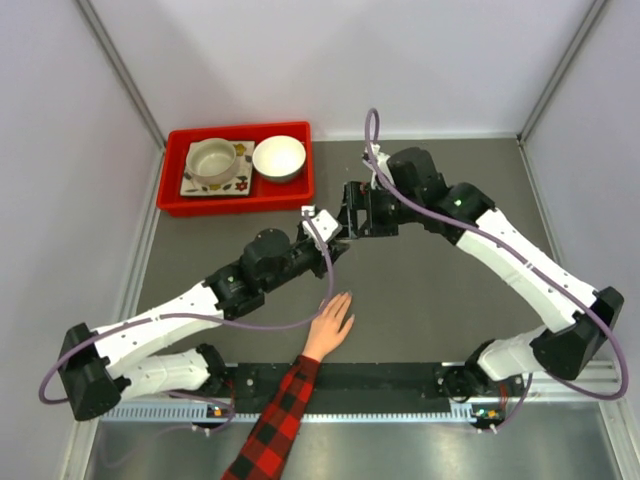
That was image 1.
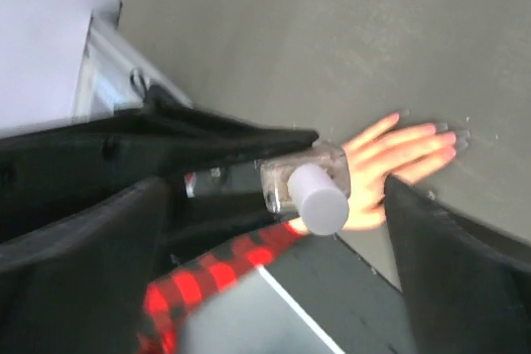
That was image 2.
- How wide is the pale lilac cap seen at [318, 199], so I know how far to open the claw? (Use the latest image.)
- around 15 mm
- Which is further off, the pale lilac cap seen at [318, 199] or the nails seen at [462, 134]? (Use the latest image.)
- the nails
